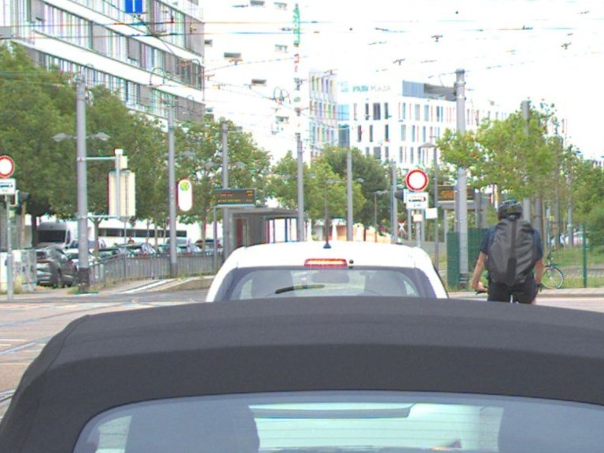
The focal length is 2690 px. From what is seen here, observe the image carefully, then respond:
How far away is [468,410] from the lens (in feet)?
15.0

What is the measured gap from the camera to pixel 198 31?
5128cm

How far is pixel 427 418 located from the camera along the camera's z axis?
4.58m

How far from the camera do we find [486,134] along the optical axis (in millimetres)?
77666
